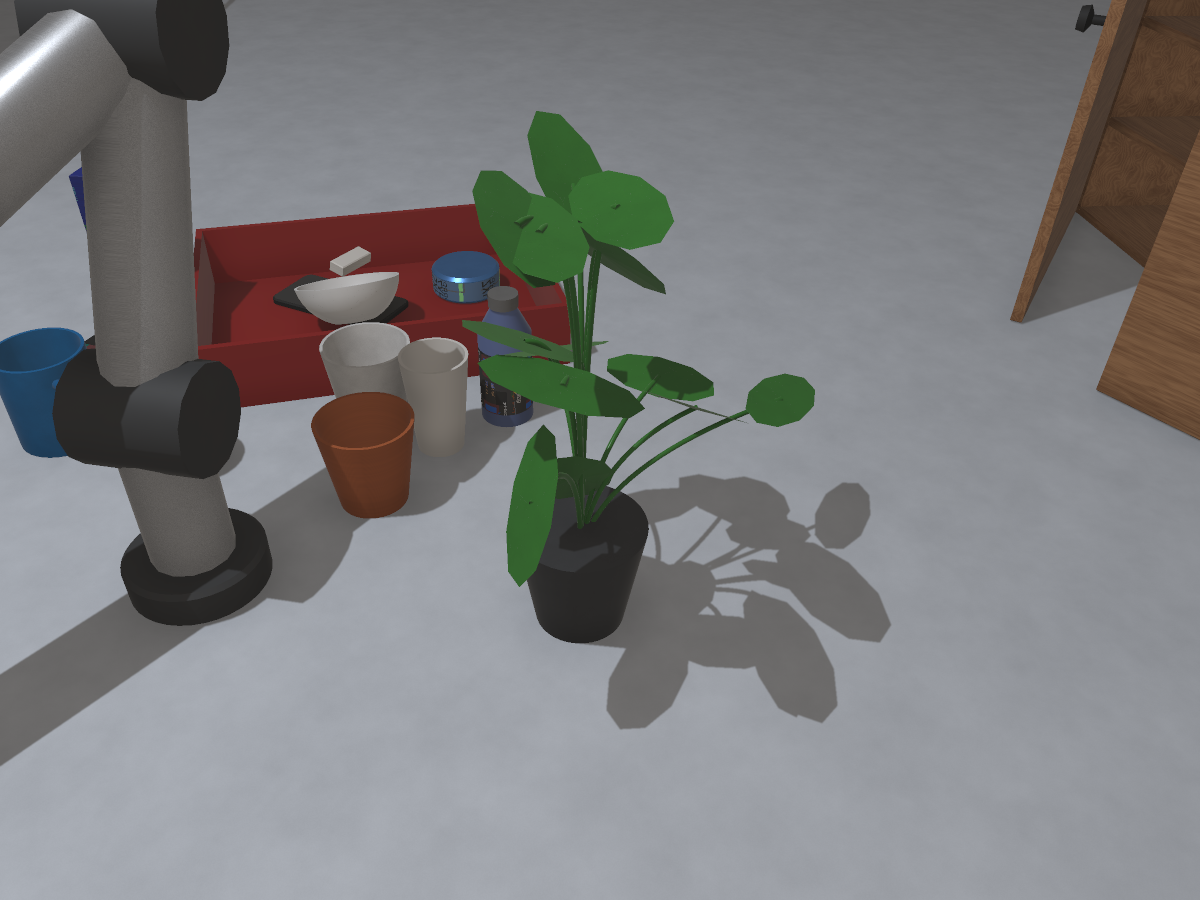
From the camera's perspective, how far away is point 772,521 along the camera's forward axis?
893 millimetres

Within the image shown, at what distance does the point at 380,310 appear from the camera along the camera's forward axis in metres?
1.112

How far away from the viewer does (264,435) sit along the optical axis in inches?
38.61

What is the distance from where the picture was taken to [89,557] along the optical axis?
2.736 ft

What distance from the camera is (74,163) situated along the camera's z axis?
1.554 metres

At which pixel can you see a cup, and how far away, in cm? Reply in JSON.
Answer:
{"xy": [436, 393], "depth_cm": 90.4}

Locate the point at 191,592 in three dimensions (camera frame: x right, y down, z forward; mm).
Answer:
(-321, 112, 756)

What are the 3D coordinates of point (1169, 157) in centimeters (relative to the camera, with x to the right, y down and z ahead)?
(75.8, -38.9, 128.1)

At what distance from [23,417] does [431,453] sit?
384mm

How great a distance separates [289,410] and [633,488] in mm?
380

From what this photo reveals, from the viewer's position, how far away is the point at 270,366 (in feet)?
3.284

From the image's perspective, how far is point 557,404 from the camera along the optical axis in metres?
0.572

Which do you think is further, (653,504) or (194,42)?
(653,504)

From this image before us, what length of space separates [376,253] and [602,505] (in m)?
0.677

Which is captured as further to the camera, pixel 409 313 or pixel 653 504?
pixel 409 313

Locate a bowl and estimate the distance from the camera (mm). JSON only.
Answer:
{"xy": [349, 298], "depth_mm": 1070}

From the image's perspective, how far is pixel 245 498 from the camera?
901mm

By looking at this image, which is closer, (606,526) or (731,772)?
(731,772)

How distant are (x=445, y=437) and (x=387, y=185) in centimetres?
72.1
